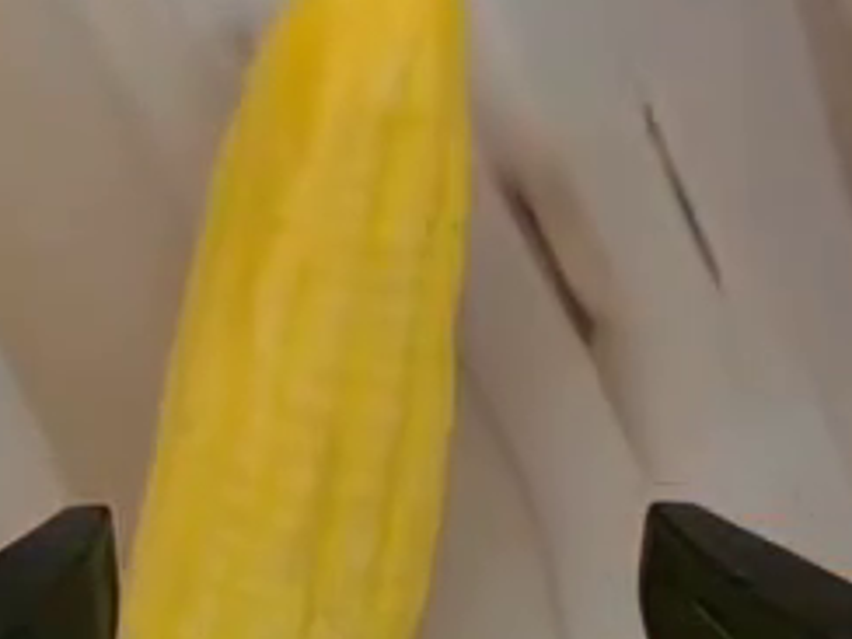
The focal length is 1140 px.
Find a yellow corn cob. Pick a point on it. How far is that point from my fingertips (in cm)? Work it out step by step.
Where the fingertips would meet: pixel (387, 562), depth ≈ 10.9 cm
Yellow corn cob: pixel (281, 556), depth ≈ 13.3 cm
Ahead = object depth − fingertip depth = 13.3 − 10.9 = 2.4 cm
Right of the fingertips ≈ -1.0 cm
Down from the fingertips ≈ 0.3 cm
Total distance = √(ahead² + right² + down²) = √(2.4² + (-1.0)² + 0.3²) = 2.6 cm
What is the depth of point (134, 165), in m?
0.165
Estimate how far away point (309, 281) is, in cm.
13.0
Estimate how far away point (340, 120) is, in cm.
13.0
